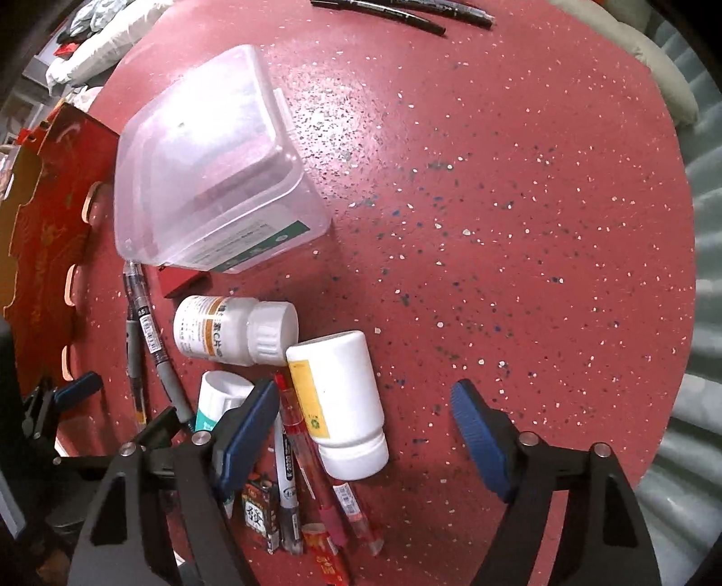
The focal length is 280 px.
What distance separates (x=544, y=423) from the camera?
0.464 feet

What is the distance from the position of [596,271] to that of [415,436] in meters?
0.159

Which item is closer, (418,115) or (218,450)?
(218,450)

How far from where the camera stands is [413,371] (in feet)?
0.481

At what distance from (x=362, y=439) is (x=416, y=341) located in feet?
0.192

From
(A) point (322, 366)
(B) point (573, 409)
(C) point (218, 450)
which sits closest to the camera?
(C) point (218, 450)

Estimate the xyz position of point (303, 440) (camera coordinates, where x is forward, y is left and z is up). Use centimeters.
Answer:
(14.4, 3.5, -7.6)

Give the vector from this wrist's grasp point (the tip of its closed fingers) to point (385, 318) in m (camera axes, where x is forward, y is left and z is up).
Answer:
(0.017, -0.010, 0.031)

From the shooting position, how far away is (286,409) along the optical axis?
0.467 ft

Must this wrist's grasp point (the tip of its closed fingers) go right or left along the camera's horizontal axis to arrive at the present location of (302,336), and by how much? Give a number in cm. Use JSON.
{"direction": "left", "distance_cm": 3.5}

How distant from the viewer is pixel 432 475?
5.81 inches

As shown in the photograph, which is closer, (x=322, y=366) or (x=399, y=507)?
(x=322, y=366)

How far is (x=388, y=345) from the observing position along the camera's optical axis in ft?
0.482

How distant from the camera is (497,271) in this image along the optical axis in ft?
0.462

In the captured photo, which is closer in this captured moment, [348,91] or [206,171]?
[206,171]

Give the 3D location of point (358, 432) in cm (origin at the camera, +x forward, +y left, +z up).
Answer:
(11.7, 0.3, -5.6)

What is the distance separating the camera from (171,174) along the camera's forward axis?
7.1 centimetres

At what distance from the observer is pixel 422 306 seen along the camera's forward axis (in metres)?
0.145

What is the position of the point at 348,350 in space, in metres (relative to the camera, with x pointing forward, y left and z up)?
(0.120, 0.007, -0.018)

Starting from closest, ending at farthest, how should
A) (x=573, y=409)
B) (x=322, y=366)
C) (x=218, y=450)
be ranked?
(x=218, y=450), (x=322, y=366), (x=573, y=409)

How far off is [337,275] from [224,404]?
3.63 inches

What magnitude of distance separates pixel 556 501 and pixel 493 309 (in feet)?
0.560

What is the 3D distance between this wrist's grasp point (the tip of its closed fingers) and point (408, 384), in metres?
0.030

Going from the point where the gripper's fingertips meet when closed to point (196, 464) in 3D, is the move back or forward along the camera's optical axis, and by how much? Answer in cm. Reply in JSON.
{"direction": "back", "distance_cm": 6.8}

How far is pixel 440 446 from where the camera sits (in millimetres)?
147

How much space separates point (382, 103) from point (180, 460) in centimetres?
20.5

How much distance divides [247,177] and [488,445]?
4.53 inches
